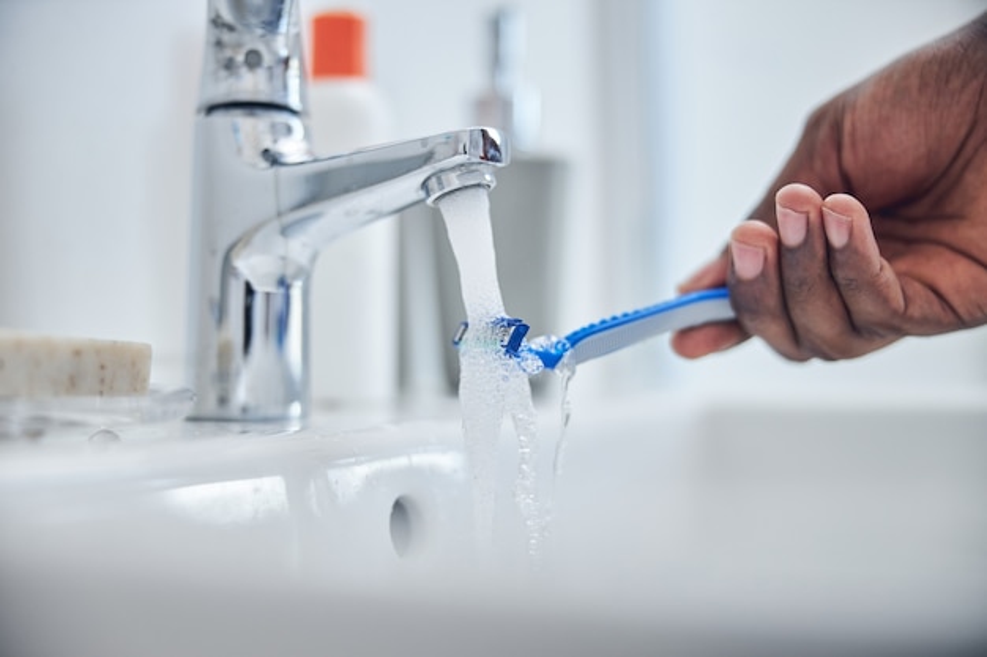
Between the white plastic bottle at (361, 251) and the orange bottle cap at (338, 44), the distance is 103mm.
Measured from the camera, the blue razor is 609mm away.
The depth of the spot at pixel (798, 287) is 630mm.
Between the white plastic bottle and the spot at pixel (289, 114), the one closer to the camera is the spot at pixel (289, 114).
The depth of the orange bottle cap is 750mm.
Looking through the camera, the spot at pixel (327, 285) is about 734mm away.
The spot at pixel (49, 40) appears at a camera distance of 676mm.
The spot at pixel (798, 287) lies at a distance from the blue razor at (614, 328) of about 82mm.
